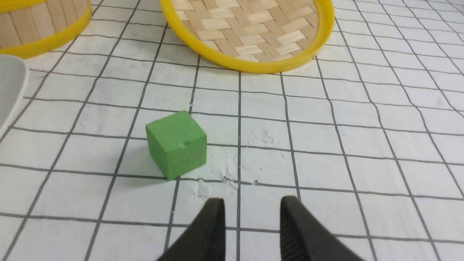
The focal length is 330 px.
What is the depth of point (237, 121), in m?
0.310
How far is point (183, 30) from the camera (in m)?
0.357
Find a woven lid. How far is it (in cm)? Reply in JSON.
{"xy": [258, 30], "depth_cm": 40.2}
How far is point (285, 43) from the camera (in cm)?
39.3
